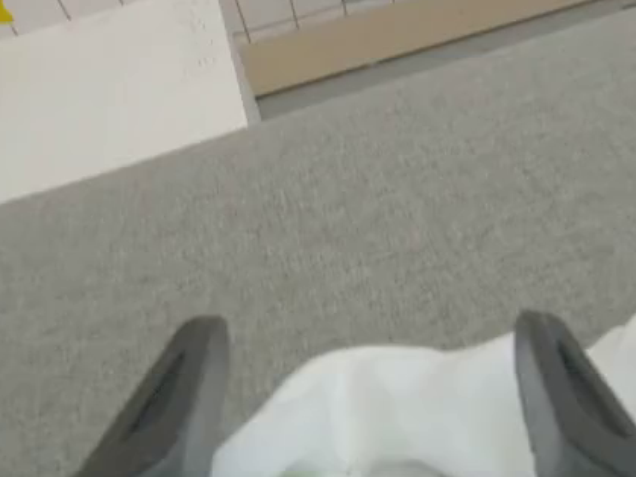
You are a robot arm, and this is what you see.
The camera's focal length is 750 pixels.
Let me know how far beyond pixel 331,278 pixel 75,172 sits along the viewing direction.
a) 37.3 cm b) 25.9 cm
a
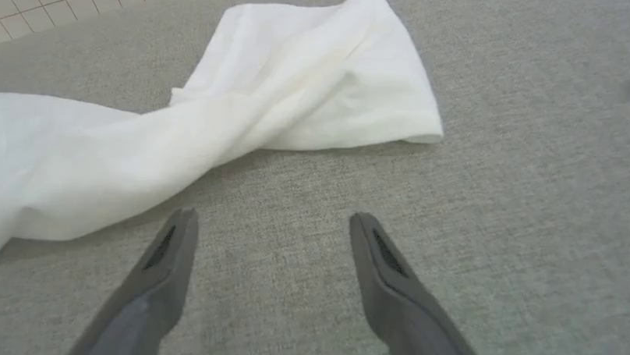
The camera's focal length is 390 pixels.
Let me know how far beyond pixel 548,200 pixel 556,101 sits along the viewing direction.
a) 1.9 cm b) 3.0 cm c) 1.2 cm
b
